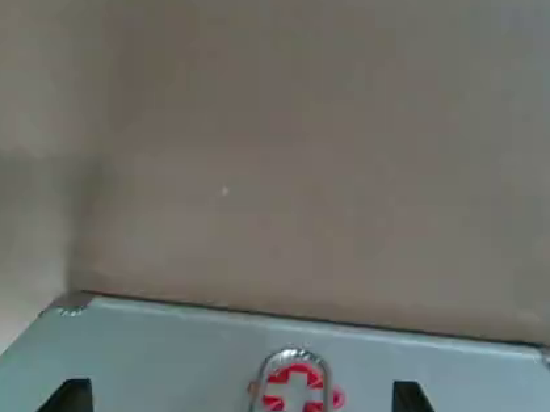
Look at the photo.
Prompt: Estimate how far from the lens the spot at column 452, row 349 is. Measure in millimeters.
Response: Estimated at 216 millimeters.

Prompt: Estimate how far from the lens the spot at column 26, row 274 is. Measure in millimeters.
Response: Estimated at 254 millimeters.

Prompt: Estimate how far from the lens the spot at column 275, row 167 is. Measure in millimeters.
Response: Estimated at 214 millimeters.

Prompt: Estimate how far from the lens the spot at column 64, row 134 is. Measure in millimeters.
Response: Estimated at 222 millimeters.

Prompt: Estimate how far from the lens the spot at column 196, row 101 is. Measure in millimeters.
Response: Estimated at 208 millimeters.

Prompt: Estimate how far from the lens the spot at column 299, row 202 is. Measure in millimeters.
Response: Estimated at 219 millimeters.

